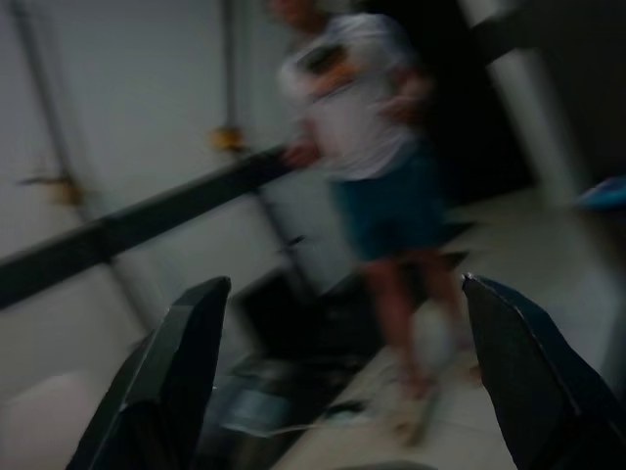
What's the distance from my viewpoint to the person at <372, 166>? Roughly is fine. Answer: 115 centimeters
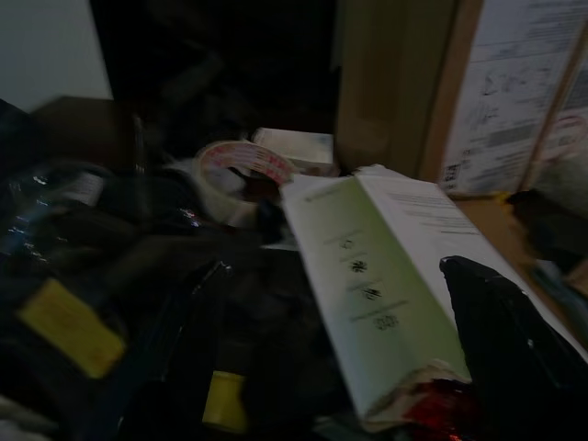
What's the distance from my viewpoint to the carton at <376, 286>? Roughly is fine. Answer: 17 centimeters
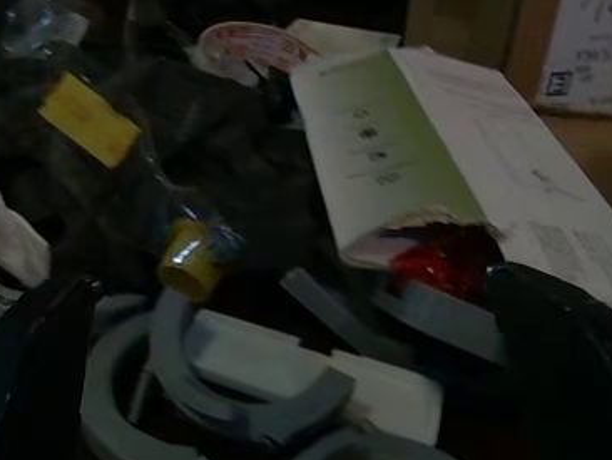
What's the distance from my viewpoint to the grey clips at <236, 407>? Roughly is fine. Answer: 20 centimeters
